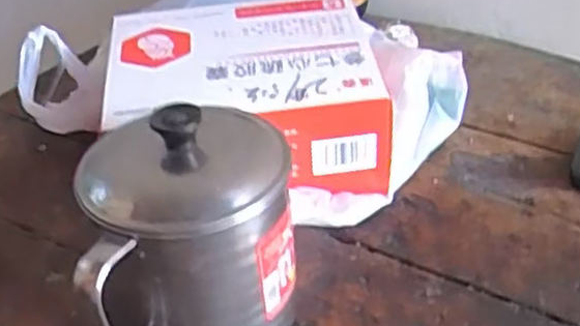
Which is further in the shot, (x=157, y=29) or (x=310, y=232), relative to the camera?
(x=157, y=29)

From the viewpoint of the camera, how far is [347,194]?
48.6 cm

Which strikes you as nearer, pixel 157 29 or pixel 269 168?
pixel 269 168

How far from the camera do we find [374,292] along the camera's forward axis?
435mm

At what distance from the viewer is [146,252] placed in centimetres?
34.3

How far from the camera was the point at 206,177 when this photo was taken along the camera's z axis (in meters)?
0.36

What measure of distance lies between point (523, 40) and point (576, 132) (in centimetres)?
17.5

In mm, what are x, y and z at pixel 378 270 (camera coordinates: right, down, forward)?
(55, 67, 451)

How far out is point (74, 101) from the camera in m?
0.56

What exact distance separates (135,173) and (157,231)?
0.147 feet

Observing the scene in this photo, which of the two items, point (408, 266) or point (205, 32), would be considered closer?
point (408, 266)

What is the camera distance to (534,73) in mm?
612

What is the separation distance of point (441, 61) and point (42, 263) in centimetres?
31.2

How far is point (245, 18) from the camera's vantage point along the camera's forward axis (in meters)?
0.54

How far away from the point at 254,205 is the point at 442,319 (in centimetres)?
14.4

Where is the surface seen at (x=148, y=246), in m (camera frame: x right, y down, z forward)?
(-0.066, 0.039, 0.339)

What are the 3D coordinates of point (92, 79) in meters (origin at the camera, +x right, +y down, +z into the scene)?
(-0.149, -0.063, 0.553)

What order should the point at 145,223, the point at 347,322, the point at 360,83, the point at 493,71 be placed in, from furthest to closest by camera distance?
the point at 493,71 → the point at 360,83 → the point at 347,322 → the point at 145,223

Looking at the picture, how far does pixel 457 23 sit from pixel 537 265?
1.066ft

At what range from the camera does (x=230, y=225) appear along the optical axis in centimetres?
34.0

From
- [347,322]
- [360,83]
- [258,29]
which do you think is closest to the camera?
[347,322]

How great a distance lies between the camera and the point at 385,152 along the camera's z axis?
0.48 m

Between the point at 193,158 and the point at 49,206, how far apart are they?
0.667 feet
